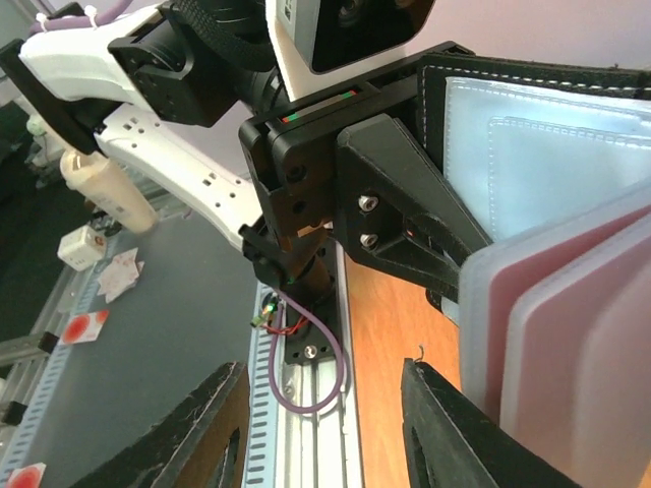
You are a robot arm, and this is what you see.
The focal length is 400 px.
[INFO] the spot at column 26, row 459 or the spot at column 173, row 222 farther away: spot at column 173, row 222
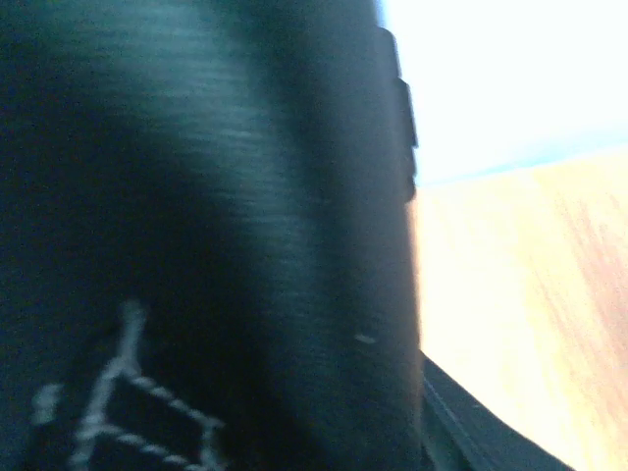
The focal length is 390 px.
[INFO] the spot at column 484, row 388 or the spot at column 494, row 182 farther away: spot at column 494, row 182
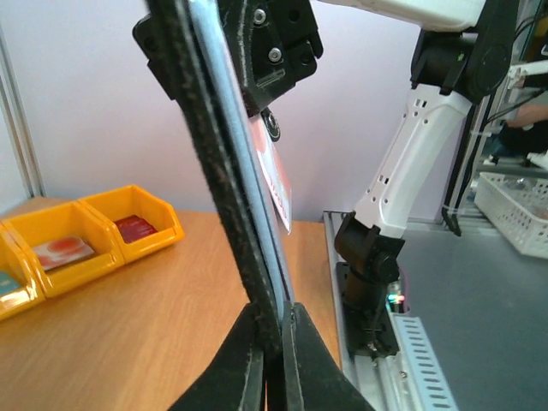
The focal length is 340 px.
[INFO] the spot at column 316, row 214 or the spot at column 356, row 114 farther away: spot at column 316, row 214
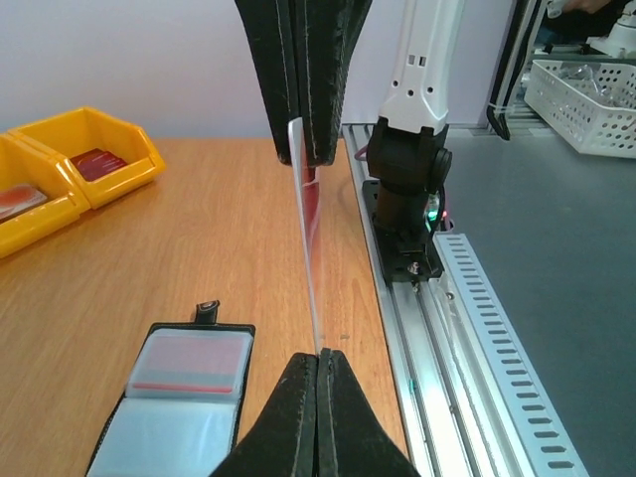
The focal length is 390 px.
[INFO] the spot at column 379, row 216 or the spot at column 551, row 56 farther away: spot at column 551, row 56
